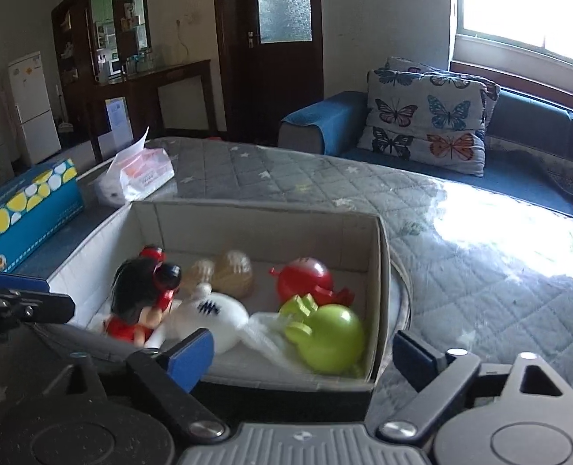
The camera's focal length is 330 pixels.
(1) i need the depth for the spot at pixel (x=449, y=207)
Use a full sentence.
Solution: The spot at pixel (x=449, y=207) sits 44.5cm from the camera.
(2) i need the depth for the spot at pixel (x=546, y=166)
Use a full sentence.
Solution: The spot at pixel (x=546, y=166) sits 128.1cm from the camera.
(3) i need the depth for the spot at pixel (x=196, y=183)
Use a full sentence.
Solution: The spot at pixel (x=196, y=183) sits 55.8cm from the camera.
